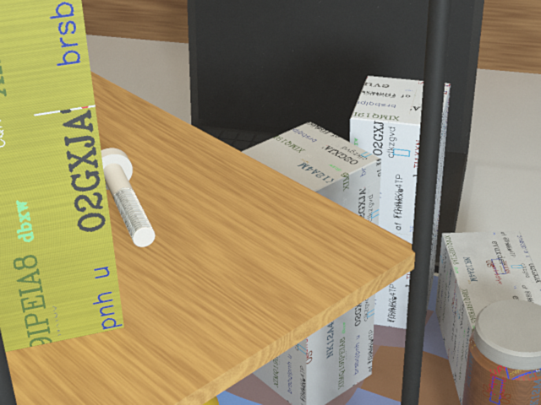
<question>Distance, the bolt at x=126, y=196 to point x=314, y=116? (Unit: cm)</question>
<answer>57.4 centimetres</answer>
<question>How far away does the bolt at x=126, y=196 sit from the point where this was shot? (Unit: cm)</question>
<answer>52.6 centimetres</answer>
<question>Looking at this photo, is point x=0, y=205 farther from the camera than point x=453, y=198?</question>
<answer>no</answer>
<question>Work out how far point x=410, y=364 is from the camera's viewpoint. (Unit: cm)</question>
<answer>54.7 centimetres</answer>
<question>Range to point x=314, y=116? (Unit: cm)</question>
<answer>108.0 centimetres</answer>
